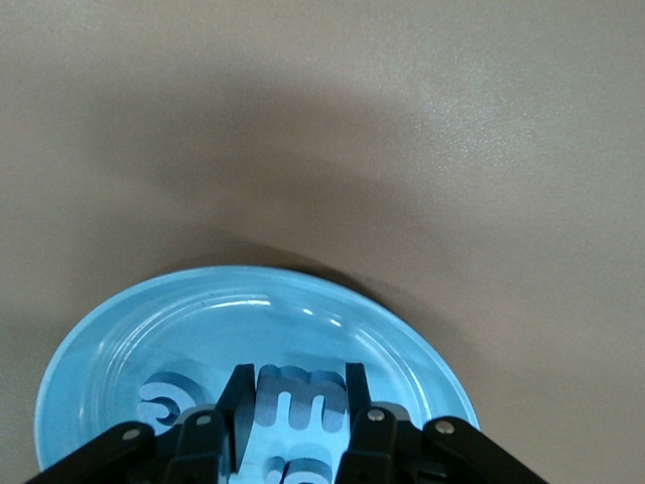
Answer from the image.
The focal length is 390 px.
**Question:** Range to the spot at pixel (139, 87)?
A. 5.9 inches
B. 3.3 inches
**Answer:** A

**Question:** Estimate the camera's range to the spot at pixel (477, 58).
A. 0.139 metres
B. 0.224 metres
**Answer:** A

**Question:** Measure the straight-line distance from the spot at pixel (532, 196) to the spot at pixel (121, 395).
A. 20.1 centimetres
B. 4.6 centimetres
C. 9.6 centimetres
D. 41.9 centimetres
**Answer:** A

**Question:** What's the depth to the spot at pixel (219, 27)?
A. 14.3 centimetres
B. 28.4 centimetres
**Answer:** A

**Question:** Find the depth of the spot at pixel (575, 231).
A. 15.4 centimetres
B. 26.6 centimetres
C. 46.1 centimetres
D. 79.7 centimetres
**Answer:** A

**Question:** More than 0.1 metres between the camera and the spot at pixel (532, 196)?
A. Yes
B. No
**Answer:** A

